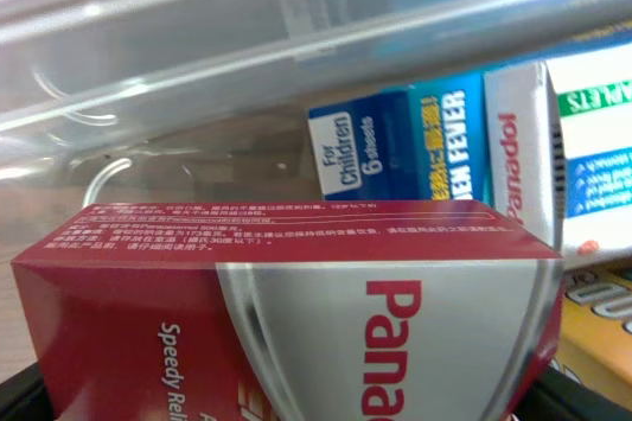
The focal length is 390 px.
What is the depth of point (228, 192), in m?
0.141
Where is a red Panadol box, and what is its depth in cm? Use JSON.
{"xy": [251, 312], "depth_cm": 5.8}
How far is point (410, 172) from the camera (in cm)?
11.2
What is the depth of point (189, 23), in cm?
13.1
